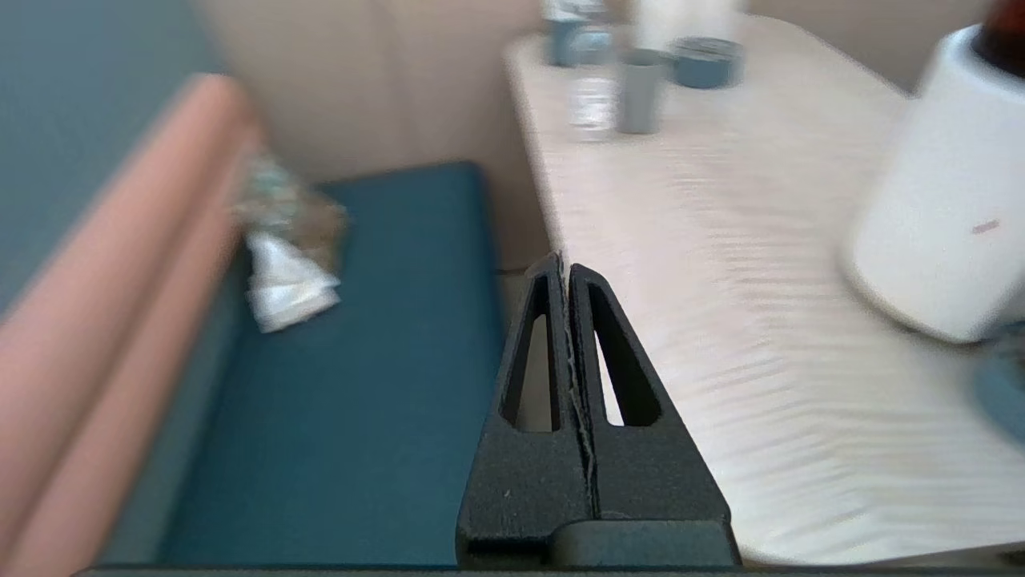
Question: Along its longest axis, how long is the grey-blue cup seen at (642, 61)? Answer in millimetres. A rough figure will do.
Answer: The real-world length of the grey-blue cup seen at (642, 61) comes to approximately 127 mm.

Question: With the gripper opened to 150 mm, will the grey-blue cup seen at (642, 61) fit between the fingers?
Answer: Yes

